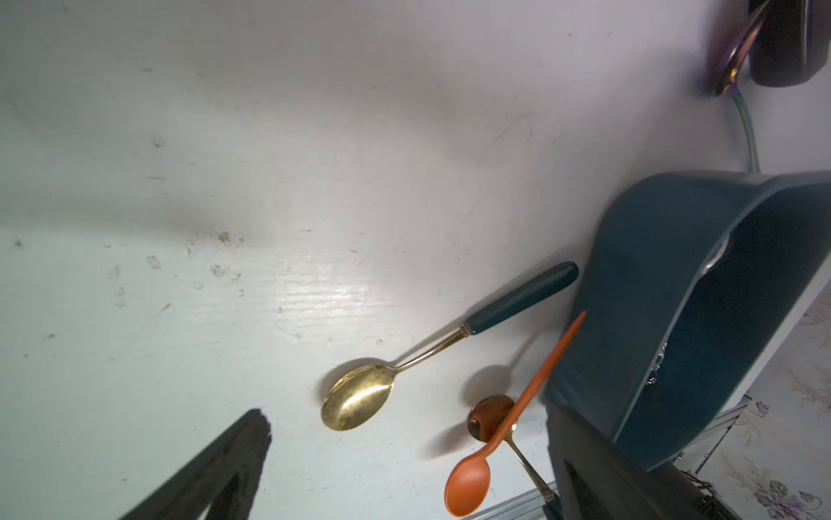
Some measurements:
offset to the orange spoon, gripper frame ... 1.9 inches to the right, 7.1 inches down, 3.0 inches forward
